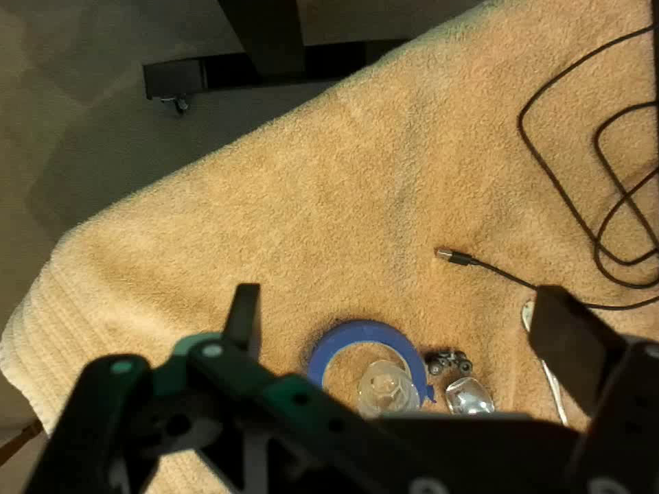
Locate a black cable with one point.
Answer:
(463, 259)

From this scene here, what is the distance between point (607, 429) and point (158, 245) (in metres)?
0.43

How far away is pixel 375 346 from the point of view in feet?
1.55

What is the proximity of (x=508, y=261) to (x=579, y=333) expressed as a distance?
344mm

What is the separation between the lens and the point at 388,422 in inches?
3.95

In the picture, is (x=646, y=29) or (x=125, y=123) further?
(x=125, y=123)

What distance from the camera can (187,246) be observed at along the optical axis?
0.46 m

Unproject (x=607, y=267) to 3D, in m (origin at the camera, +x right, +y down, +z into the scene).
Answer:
(0.251, 0.018, 0.473)

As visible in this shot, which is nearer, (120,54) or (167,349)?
(167,349)

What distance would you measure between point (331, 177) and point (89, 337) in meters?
0.28

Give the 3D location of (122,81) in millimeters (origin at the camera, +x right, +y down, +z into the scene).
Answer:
(-493, -393, 1175)

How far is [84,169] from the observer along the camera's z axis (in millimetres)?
1196

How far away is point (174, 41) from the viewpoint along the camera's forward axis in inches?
45.92

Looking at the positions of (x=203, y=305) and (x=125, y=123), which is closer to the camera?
(x=203, y=305)

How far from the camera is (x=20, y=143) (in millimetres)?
1187

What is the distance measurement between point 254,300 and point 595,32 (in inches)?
17.60

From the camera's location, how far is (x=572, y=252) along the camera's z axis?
1.532ft

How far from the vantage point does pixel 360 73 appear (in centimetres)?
45.8
